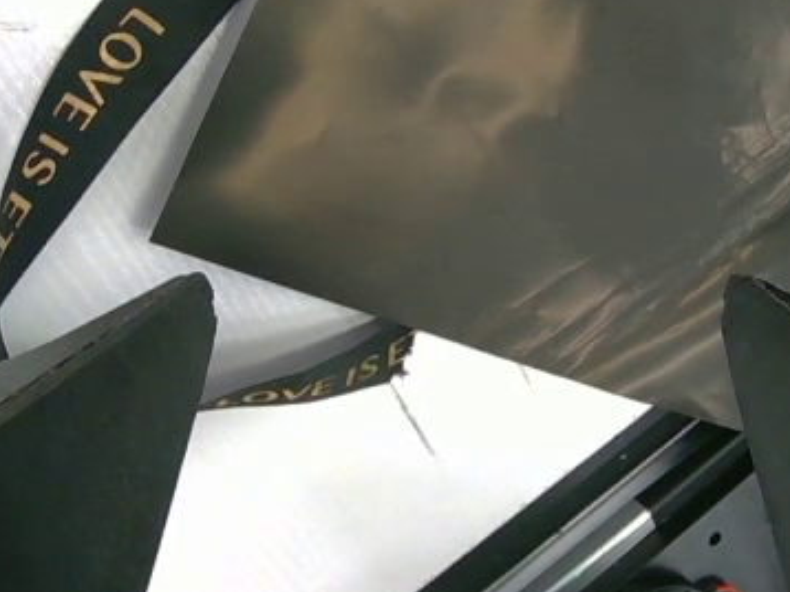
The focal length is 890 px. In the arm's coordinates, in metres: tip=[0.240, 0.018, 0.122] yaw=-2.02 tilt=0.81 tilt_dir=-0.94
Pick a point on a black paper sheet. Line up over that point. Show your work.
Black paper sheet: pixel (634, 18)
Spot straight below the gripper: (342, 176)
Gap right in the image ≈ 0.096 m
Gap up in the image ≈ 0.042 m
Image right, in the arm's axes = (cos(yaw), sin(yaw)) = (cos(-2.02), sin(-2.02)) = (-0.434, -0.901)
Image up, in the arm's axes = (-sin(yaw), cos(yaw)) = (0.901, -0.434)
Move = gap right × image right + gap up × image up = 0.096 × (-0.434, -0.901) + 0.042 × (0.901, -0.434) = (-0.004, -0.105) m
Target = tip + move = (0.240, 0.018) + (-0.004, -0.105) = (0.236, -0.087) m
Length of the move = √((-0.004)² + (-0.105)²) = 0.105 m
Lined up before moving (within 0.02 m)? 0.105 ≥ 0.02, so no
